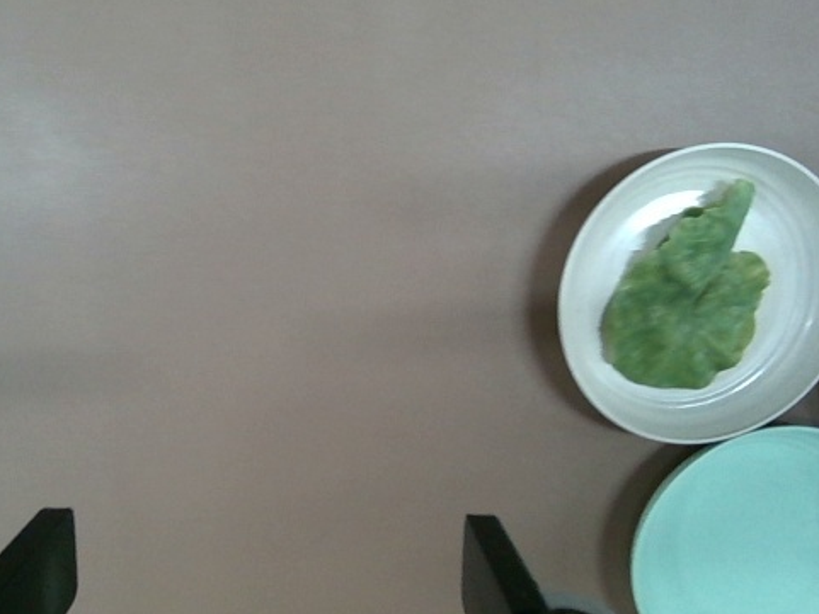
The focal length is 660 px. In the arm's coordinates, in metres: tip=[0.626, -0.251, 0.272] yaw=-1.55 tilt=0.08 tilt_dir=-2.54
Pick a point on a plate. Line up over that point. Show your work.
Plate: at (796, 228)
Where the gripper would land: (278, 326)
Offset right in the image ≈ 0.341 m
Offset up in the image ≈ 0.060 m
Image right, in the arm's axes = (cos(yaw), sin(yaw)) = (cos(-1.55), sin(-1.55)) = (0.021, -1.000)
Image up, in the arm's axes = (-sin(yaw), cos(yaw)) = (1.000, 0.021)
Move = offset right * image right + offset up * image up = 0.341 * (0.021, -1.000) + 0.060 * (1.000, 0.021) = (0.067, -0.340) m
Target = tip + move = (0.626, -0.251) + (0.067, -0.340) = (0.693, -0.591) m
Length of the move = sqrt(0.067^2 + (-0.340)^2) = 0.347 m
Lined up to begin with (within 0.02 m)? 0.347 >= 0.02, so no
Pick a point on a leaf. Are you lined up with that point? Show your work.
Leaf: at (678, 324)
Where the gripper would land: (278, 326)
Offset right in the image ≈ 0.264 m
Offset up in the image ≈ -0.001 m
Image right, in the arm's axes = (cos(yaw), sin(yaw)) = (cos(-1.55), sin(-1.55)) = (0.021, -1.000)
Image up, in the arm's axes = (-sin(yaw), cos(yaw)) = (1.000, 0.021)
Move = offset right * image right + offset up * image up = 0.264 * (0.021, -1.000) + (-0.001) * (1.000, 0.021) = (0.005, -0.264) m
Target = tip + move = (0.626, -0.251) + (0.005, -0.264) = (0.631, -0.515) m
Length of the move = sqrt(0.005^2 + (-0.264)^2) = 0.264 m
Lined up (within 0.02 m)? 0.264 >= 0.02, so no
